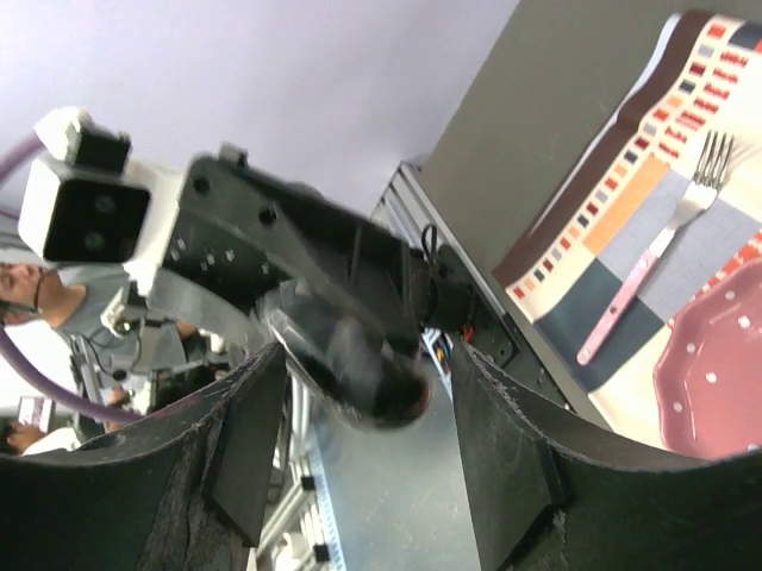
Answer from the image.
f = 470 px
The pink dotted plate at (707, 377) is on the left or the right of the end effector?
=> right
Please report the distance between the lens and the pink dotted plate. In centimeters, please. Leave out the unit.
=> 33.4
